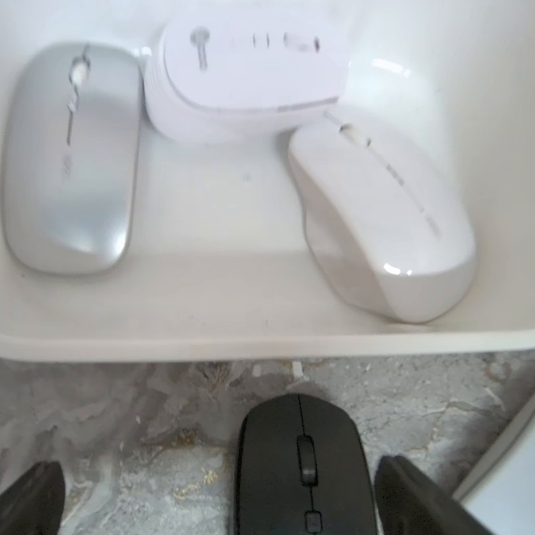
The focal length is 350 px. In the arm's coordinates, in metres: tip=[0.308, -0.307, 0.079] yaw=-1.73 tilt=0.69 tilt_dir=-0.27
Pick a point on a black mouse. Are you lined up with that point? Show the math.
Black mouse: pixel (303, 526)
Where the gripper would land if lowered straight down: (207, 423)
Offset right in the picture ≈ 0.034 m
Offset up in the picture ≈ -0.030 m
Picture right, in the arm's axes = (cos(yaw), sin(yaw)) = (cos(-1.73), sin(-1.73)) = (-0.159, -0.987)
Picture up, in the arm's axes = (-sin(yaw), cos(yaw)) = (0.987, -0.159)
Move = offset right × picture right + offset up × picture up = 0.034 × (-0.159, -0.987) + (-0.030) × (0.987, -0.159) = (-0.035, -0.029) m
Goal = tip + move = (0.308, -0.307) + (-0.035, -0.029) = (0.273, -0.336) m
Length of the move = √((-0.035)² + (-0.029)²) = 0.045 m
Lined up (within 0.02 m)? 0.045 ≥ 0.02, so no
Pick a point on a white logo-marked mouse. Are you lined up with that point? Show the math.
White logo-marked mouse: pixel (389, 232)
Where the gripper would land if lowered straight down: (207, 423)
Offset right in the picture ≈ 0.075 m
Offset up in the picture ≈ 0.076 m
Picture right, in the arm's axes = (cos(yaw), sin(yaw)) = (cos(-1.73), sin(-1.73)) = (-0.159, -0.987)
Picture up, in the arm's axes = (-sin(yaw), cos(yaw)) = (0.987, -0.159)
Move = offset right × picture right + offset up × picture up = 0.075 × (-0.159, -0.987) + 0.076 × (0.987, -0.159) = (0.063, -0.086) m
Goal = tip + move = (0.308, -0.307) + (0.063, -0.086) = (0.371, -0.393) m
Length of the move = √(0.063² + (-0.086)²) = 0.107 m
Lined up (within 0.02 m)? 0.107 ≥ 0.02, so no
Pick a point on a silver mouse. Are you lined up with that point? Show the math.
Silver mouse: pixel (71, 143)
Where the gripper would land if lowered straight down: (207, 423)
Offset right in the picture ≈ -0.060 m
Offset up in the picture ≈ 0.112 m
Picture right, in the arm's axes = (cos(yaw), sin(yaw)) = (cos(-1.73), sin(-1.73)) = (-0.159, -0.987)
Picture up, in the arm's axes = (-sin(yaw), cos(yaw)) = (0.987, -0.159)
Move = offset right × picture right + offset up × picture up = -0.060 × (-0.159, -0.987) + 0.112 × (0.987, -0.159) = (0.120, 0.041) m
Goal = tip + move = (0.308, -0.307) + (0.120, 0.041) = (0.428, -0.266) m
Length of the move = √(0.120² + 0.041²) = 0.127 m
Lined up (within 0.02 m)? 0.127 ≥ 0.02, so no
